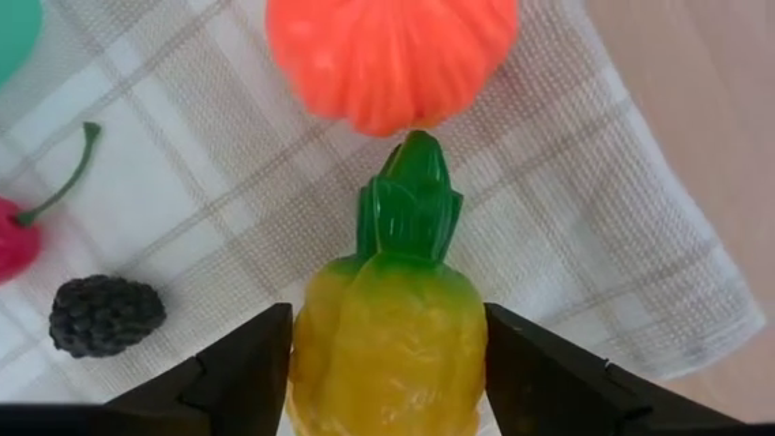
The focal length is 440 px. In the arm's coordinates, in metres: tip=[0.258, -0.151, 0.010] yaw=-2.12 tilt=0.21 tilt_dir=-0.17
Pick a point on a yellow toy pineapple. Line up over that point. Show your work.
Yellow toy pineapple: at (388, 375)
Spot straight below the gripper: (384, 326)
Gap right in the picture ≈ 0.001 m
Gap up in the picture ≈ 0.001 m
Picture right, in the arm's axes = (cos(yaw), sin(yaw)) = (cos(-2.12), sin(-2.12)) = (-0.522, -0.853)
Picture up, in the arm's axes = (-sin(yaw), cos(yaw)) = (0.853, -0.522)
Move = gap right × picture right + gap up × picture up = 0.001 × (-0.522, -0.853) + 0.001 × (0.853, -0.522) = (0.000, -0.001) m
New position = tip + move = (0.258, -0.151) + (0.000, -0.001) = (0.258, -0.152) m
Length of the move = √(0.000² + (-0.001)²) = 0.001 m
Lined up already (within 0.02 m)? 0.001 < 0.02, so yes
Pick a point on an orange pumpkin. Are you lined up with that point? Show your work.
Orange pumpkin: at (390, 55)
Spot straight below the gripper: (384, 326)
Gap right in the picture ≈ 0.000 m
Gap up in the picture ≈ 0.057 m
Picture right, in the arm's axes = (cos(yaw), sin(yaw)) = (cos(-2.12), sin(-2.12)) = (-0.522, -0.853)
Picture up, in the arm's axes = (-sin(yaw), cos(yaw)) = (0.853, -0.522)
Move = gap right × picture right + gap up × picture up = 0.000 × (-0.522, -0.853) + 0.057 × (0.853, -0.522) = (0.049, -0.030) m
New position = tip + move = (0.258, -0.151) + (0.049, -0.030) = (0.307, -0.181) m
Length of the move = √(0.049² + (-0.030)²) = 0.057 m
Lined up (within 0.02 m)? 0.057 ≥ 0.02, so no
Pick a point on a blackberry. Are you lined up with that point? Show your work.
Blackberry: at (105, 316)
Spot straight below the gripper: (384, 326)
Gap right in the picture ≈ -0.071 m
Gap up in the picture ≈ 0.002 m
Picture right, in the arm's axes = (cos(yaw), sin(yaw)) = (cos(-2.12), sin(-2.12)) = (-0.522, -0.853)
Picture up, in the arm's axes = (-sin(yaw), cos(yaw)) = (0.853, -0.522)
Move = gap right × picture right + gap up × picture up = -0.071 × (-0.522, -0.853) + 0.002 × (0.853, -0.522) = (0.039, 0.060) m
New position = tip + move = (0.258, -0.151) + (0.039, 0.060) = (0.297, -0.091) m
Length of the move = √(0.039² + 0.060²) = 0.072 m
Lined up (within 0.02 m)? 0.072 ≥ 0.02, so no
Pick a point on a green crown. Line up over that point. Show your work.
Green crown: at (407, 205)
Spot straight below the gripper: (384, 326)
Gap right in the picture ≈ 0.005 m
Gap up in the picture ≈ 0.031 m
Picture right, in the arm's axes = (cos(yaw), sin(yaw)) = (cos(-2.12), sin(-2.12)) = (-0.522, -0.853)
Picture up, in the arm's axes = (-sin(yaw), cos(yaw)) = (0.853, -0.522)
Move = gap right × picture right + gap up × picture up = 0.005 × (-0.522, -0.853) + 0.031 × (0.853, -0.522) = (0.024, -0.020) m
New position = tip + move = (0.258, -0.151) + (0.024, -0.020) = (0.282, -0.171) m
Length of the move = √(0.024² + (-0.020)²) = 0.031 m
Lined up already (within 0.02 m)? 0.031 ≥ 0.02, so no
